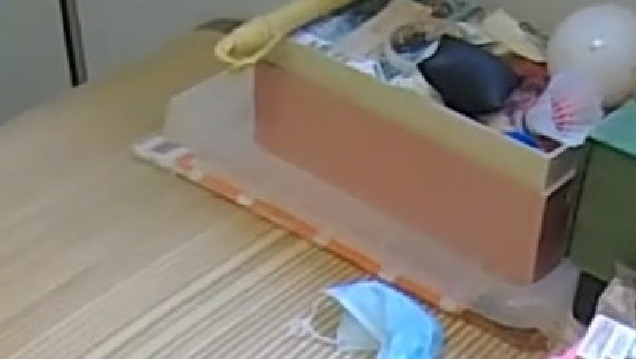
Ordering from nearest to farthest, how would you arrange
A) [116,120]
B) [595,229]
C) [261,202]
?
[595,229], [261,202], [116,120]

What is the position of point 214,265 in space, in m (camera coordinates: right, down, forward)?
(-0.100, 0.084, 1.066)

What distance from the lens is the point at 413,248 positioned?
109.5 cm

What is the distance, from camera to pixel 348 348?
961mm

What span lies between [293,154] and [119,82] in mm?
323

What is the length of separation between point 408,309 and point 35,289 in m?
0.36

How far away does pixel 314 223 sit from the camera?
44.03 inches

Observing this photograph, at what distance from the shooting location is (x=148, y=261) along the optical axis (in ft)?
3.53

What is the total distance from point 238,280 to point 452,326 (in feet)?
0.68

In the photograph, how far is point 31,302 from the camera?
103.4cm

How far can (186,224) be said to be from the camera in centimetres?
111.8

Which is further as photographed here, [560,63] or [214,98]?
[214,98]

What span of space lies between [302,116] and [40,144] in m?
0.34

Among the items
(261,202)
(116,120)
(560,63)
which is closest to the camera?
(560,63)

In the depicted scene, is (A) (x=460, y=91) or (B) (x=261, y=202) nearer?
(A) (x=460, y=91)

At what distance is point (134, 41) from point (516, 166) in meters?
0.84

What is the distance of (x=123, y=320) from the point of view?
1017 mm

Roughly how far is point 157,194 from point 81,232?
0.302 ft

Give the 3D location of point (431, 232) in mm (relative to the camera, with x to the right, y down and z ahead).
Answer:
(111, 52, 1067)

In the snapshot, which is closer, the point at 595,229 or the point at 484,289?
the point at 595,229

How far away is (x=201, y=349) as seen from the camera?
3.208 ft

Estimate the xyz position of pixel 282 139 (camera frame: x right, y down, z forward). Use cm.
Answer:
(-3.7, -4.1, 113.2)

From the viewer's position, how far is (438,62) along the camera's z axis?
0.98m
